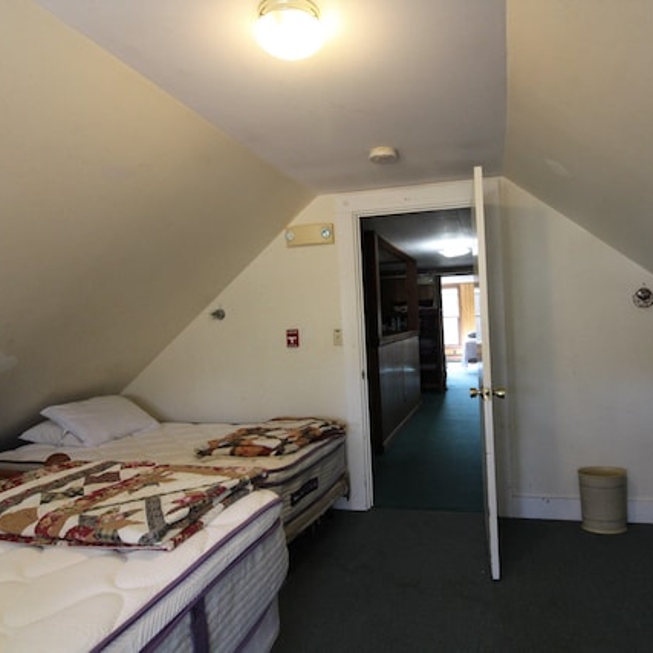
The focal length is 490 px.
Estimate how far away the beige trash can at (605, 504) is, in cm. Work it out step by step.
Edges: (602, 466), (602, 534)
True size ~ 38.7 cm
Size in pixels = 534 - 466 = 68 px
Depth = focal length * true size / size in pixels = 490 * 38.7 / 68 = 278.9 cm
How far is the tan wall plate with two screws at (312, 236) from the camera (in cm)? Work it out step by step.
Edges: (283, 236), (334, 232)
True size ~ 34.4 cm
Size in pixels = sqrt((334 - 283)**2 + (236 - 232)**2) = 51 px
Depth = focal length * true size / size in pixels = 490 * 34.4 / 51 = 330.5 cm
